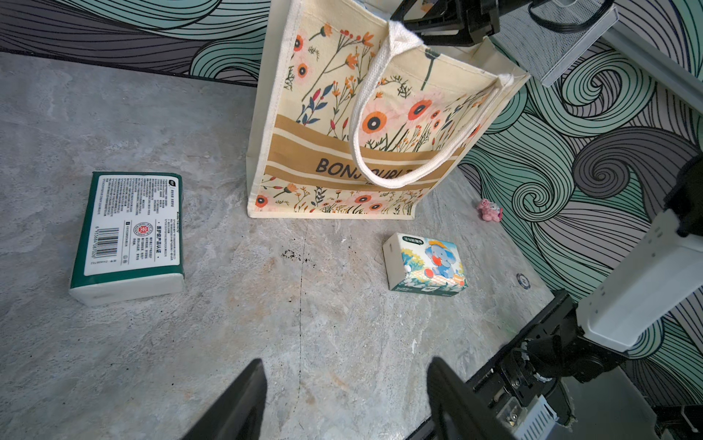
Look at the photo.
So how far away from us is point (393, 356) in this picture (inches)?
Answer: 15.1 in
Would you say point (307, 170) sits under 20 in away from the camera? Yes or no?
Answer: yes
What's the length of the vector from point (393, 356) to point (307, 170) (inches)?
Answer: 11.7 in
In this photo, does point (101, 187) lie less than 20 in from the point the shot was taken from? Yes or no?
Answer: yes
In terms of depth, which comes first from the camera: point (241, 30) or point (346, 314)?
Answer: point (346, 314)
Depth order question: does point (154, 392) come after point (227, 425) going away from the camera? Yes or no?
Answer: yes
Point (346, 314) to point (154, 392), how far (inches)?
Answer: 9.6 in
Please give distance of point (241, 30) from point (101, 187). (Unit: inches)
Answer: 17.2 in
